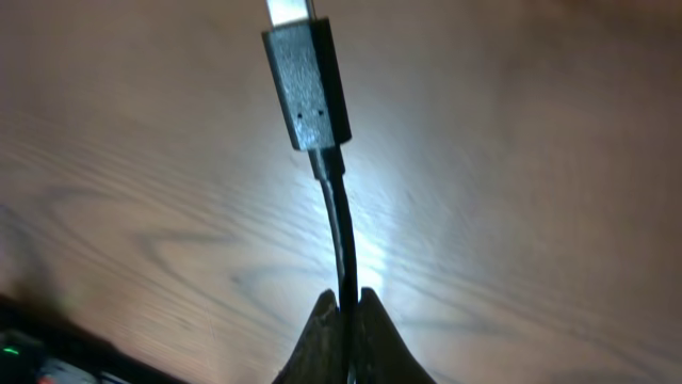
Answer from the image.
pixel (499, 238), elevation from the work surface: 0.000 m
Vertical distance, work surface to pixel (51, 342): 0.018 m
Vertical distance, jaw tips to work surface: 0.126 m
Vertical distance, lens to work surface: 0.196 m
